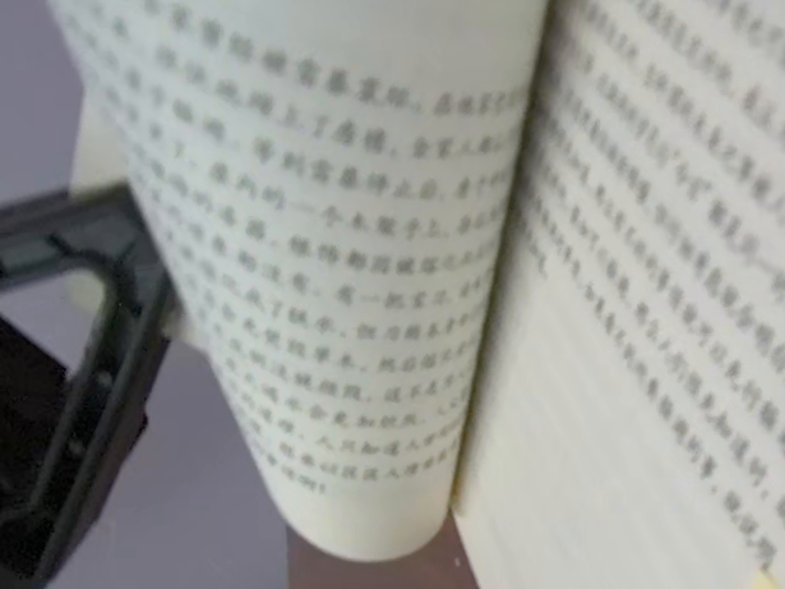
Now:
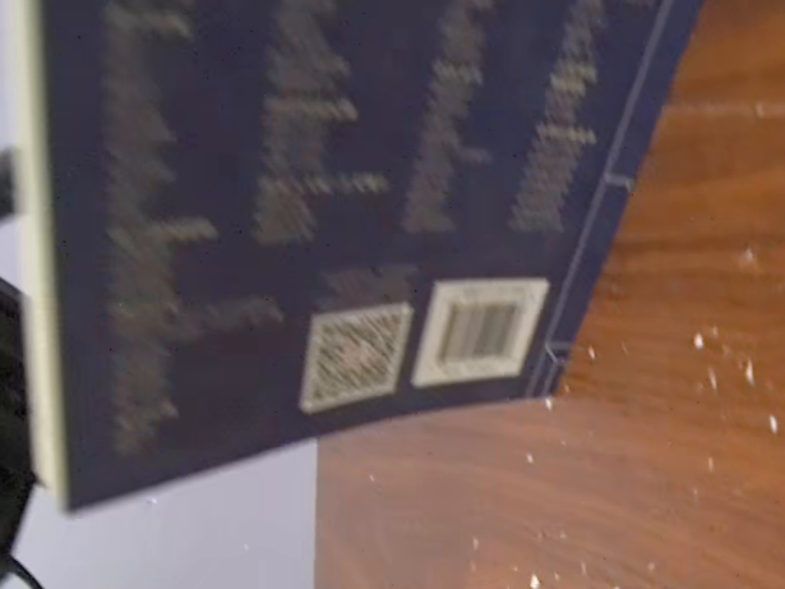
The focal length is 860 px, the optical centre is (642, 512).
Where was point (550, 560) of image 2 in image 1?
out of view
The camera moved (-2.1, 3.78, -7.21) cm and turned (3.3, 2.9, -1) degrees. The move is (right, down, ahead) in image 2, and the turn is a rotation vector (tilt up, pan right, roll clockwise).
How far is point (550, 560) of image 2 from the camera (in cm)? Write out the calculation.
Same point in image 1: out of view, so can't triangulate
Depth by eye ≈ 27.0 cm
